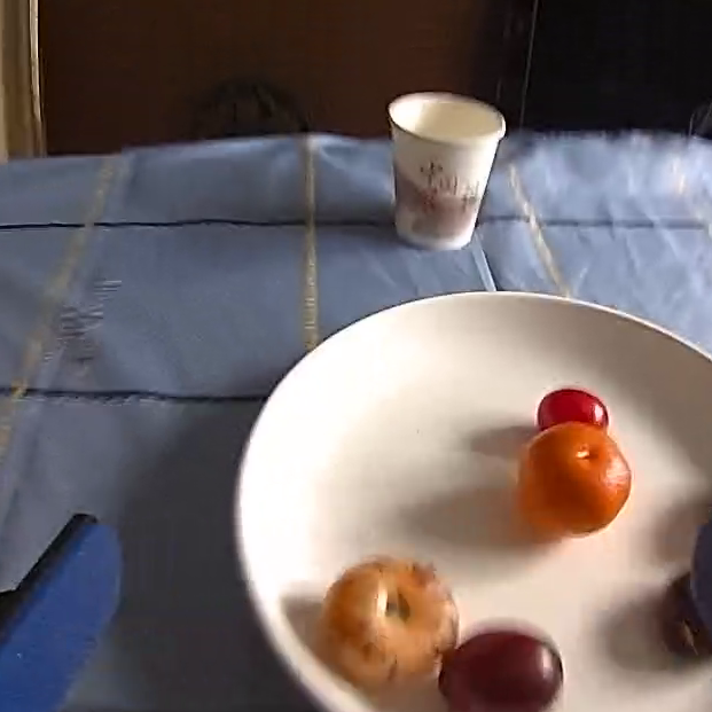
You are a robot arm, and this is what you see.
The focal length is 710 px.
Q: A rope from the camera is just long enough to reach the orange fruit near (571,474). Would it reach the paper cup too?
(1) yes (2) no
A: (2) no
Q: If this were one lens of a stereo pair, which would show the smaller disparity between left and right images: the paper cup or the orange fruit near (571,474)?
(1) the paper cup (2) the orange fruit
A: (1) the paper cup
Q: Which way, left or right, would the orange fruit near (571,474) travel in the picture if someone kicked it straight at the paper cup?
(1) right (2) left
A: (2) left
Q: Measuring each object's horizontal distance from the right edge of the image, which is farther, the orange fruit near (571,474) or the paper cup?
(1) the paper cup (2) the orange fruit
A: (1) the paper cup
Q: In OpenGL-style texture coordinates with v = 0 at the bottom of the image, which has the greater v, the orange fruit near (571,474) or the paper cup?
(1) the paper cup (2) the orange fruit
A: (1) the paper cup
